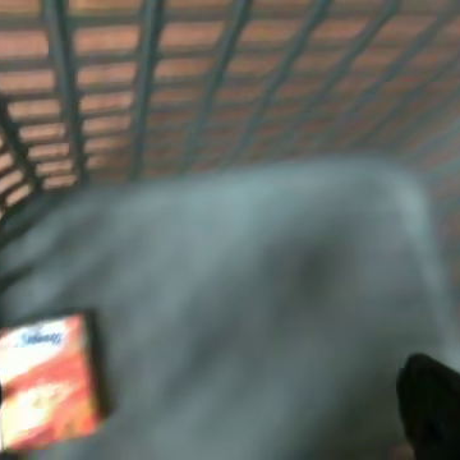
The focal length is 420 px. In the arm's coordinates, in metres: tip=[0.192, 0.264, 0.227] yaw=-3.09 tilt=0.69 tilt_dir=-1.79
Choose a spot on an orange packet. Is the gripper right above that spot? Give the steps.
Orange packet: pixel (45, 376)
Where the gripper would land: (129, 336)
Offset right in the picture ~ -0.052 m
Offset up in the picture ~ -0.022 m
Picture right, in the arm's axes = (cos(yaw), sin(yaw)) = (cos(-3.09), sin(-3.09)) = (-0.999, -0.052)
Picture up, in the arm's axes = (-sin(yaw), cos(yaw)) = (0.052, -0.999)
Move = offset right * picture right + offset up * picture up = -0.052 * (-0.999, -0.052) + (-0.022) * (0.052, -0.999) = (0.051, 0.025) m
Goal = tip + move = (0.192, 0.264) + (0.051, 0.025) = (0.243, 0.289) m
Length of the move = sqrt(0.051**2 + 0.025**2) = 0.057 m
Lined up (within 0.02 m)? 0.057 >= 0.02, so no
